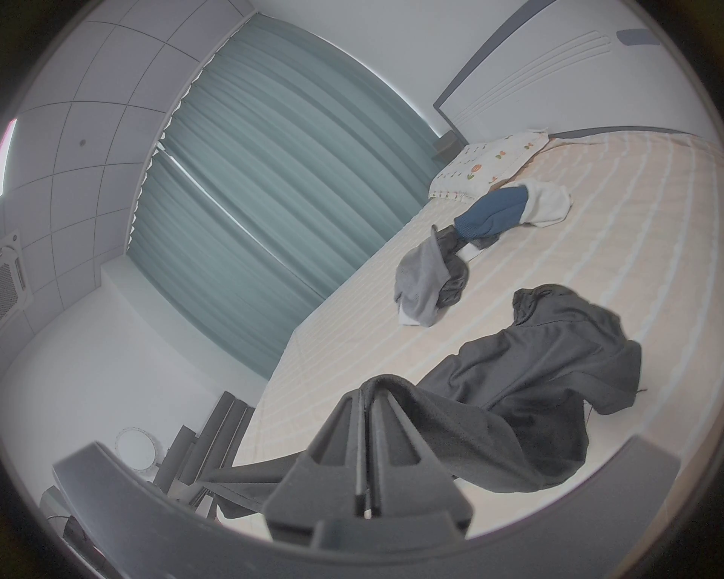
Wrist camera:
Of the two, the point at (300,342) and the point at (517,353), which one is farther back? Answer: The point at (300,342).
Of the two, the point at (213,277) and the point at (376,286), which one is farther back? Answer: The point at (213,277).
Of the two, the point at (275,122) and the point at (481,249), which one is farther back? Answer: The point at (275,122).
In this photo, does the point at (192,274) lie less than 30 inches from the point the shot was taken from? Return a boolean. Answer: False
